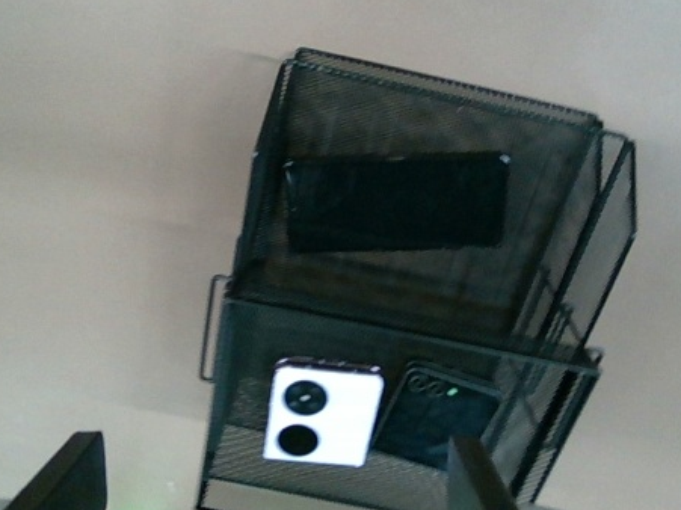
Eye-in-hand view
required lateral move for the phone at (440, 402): Right.
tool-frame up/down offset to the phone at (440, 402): Down by 0.09m.
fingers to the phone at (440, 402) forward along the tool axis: 0.24m.
